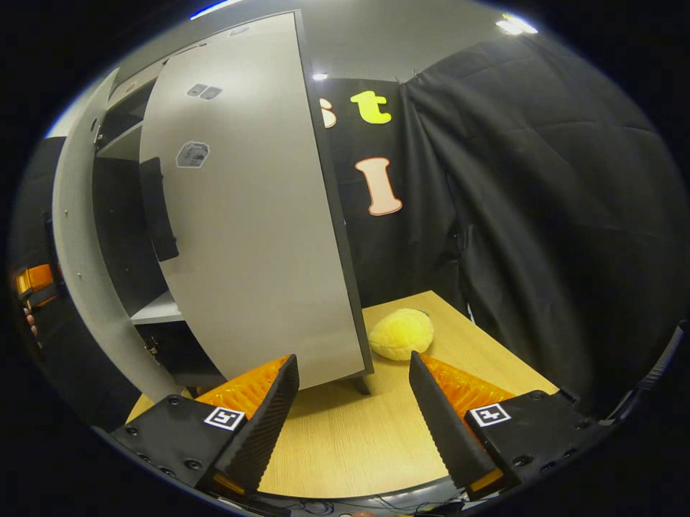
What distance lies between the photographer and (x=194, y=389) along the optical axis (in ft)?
1.381

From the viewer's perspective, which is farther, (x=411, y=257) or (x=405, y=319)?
(x=411, y=257)

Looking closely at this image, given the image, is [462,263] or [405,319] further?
[462,263]

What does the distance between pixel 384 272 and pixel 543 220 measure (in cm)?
73.4

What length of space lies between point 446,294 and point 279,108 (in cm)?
110.8

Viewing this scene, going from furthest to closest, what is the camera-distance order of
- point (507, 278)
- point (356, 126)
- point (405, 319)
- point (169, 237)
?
point (356, 126) → point (507, 278) → point (405, 319) → point (169, 237)

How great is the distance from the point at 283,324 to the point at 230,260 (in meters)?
0.132

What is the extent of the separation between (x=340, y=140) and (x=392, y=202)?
41.2 cm

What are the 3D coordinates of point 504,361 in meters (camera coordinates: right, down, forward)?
(0.404, 0.295, 0.422)

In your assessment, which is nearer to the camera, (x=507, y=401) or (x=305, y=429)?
(x=507, y=401)

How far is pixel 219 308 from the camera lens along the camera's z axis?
0.287 metres

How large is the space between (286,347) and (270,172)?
0.293m

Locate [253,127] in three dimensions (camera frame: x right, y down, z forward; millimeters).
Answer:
(-118, -190, 231)

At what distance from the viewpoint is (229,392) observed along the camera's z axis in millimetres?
85

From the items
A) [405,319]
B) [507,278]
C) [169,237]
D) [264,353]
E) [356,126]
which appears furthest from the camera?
[356,126]

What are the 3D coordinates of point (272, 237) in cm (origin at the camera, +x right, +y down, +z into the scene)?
(-9.2, -3.1, 28.1)

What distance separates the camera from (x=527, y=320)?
64.5 centimetres

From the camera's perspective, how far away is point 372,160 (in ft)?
3.220

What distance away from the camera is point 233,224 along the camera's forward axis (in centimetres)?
26.0

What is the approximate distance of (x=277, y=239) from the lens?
28.4 cm

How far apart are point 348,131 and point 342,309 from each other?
961 mm

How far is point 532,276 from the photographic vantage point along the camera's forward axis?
62.4 centimetres

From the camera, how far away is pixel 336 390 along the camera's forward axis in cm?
47.6
